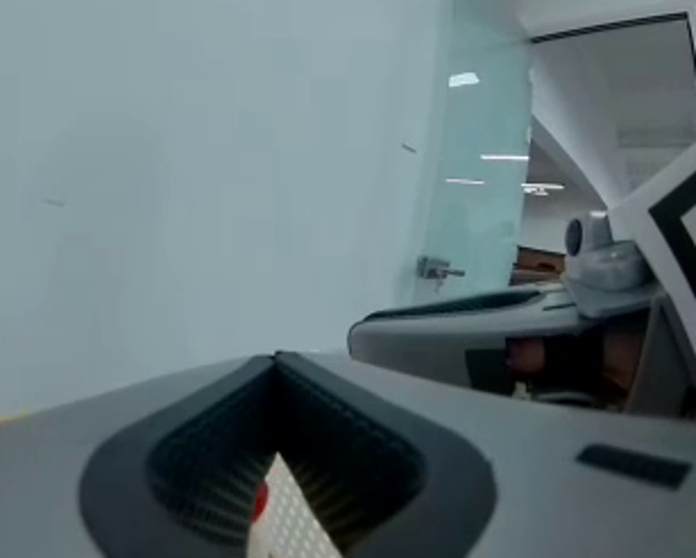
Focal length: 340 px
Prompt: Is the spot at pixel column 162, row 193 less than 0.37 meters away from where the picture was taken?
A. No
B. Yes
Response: A

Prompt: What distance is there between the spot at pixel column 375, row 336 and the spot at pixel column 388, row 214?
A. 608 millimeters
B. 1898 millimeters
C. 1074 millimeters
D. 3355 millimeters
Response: C

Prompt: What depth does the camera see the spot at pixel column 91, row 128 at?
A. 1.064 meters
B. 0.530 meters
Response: B

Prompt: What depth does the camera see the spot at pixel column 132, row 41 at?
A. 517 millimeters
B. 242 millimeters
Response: A

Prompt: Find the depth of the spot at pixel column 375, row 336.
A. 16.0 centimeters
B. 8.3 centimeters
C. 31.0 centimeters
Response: A

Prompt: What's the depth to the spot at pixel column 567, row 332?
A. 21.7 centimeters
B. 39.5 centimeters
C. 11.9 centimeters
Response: C

